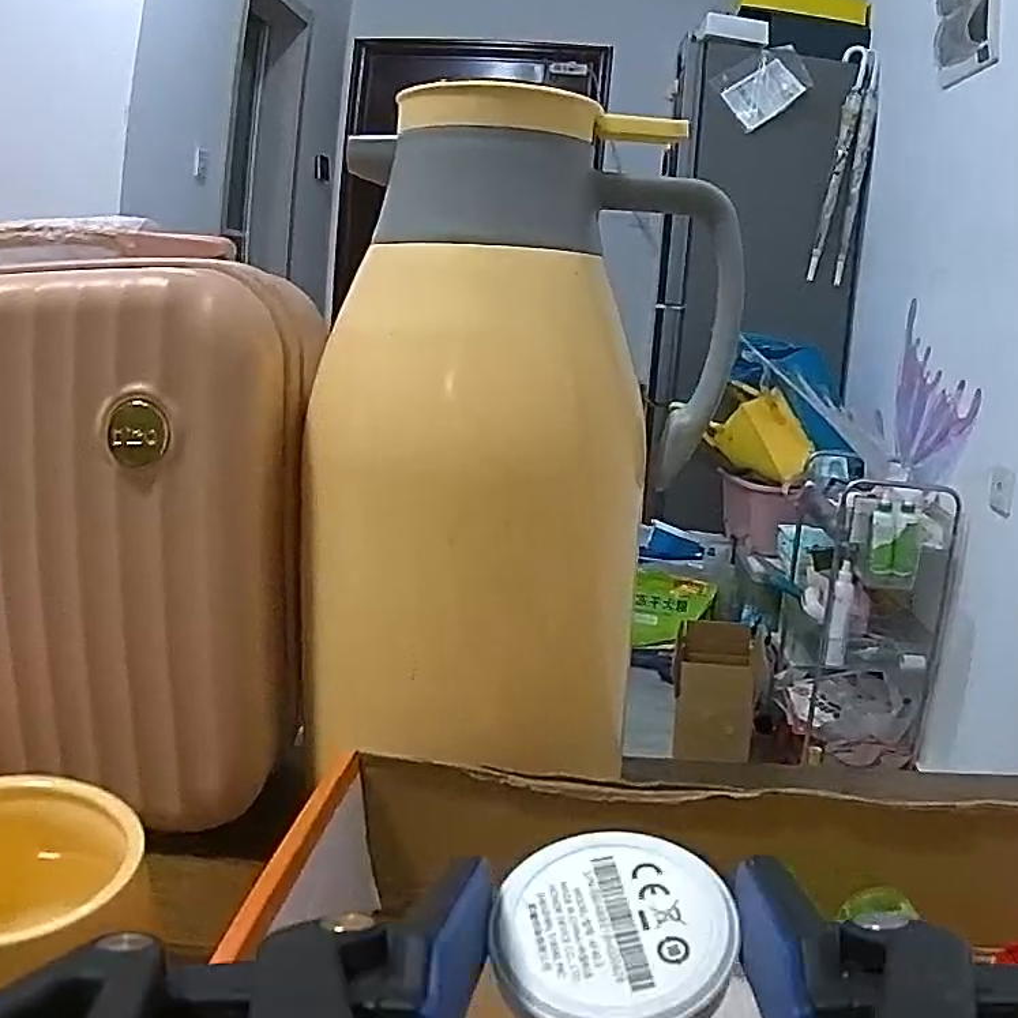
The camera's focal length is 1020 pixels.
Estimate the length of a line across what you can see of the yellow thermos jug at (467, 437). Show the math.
Real size ≈ 14.7 cm
Edge pixels: (308, 411), (678, 472)
Size in the image = √((678 - 308)² + (472 - 411)²) = 375 px
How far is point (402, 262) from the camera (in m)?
0.35
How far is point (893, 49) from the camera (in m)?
2.41
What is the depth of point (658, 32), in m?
3.95
